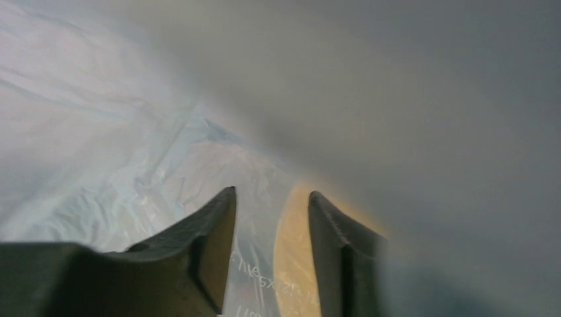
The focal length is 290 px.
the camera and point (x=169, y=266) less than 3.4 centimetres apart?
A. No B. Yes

A

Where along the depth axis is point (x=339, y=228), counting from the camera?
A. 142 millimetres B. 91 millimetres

B

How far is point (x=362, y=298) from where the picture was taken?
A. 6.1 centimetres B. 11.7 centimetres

A

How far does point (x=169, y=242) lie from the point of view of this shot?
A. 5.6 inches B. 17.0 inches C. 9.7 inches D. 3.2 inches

D

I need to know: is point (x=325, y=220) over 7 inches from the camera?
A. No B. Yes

A

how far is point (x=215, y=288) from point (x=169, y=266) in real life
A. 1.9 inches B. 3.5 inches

A

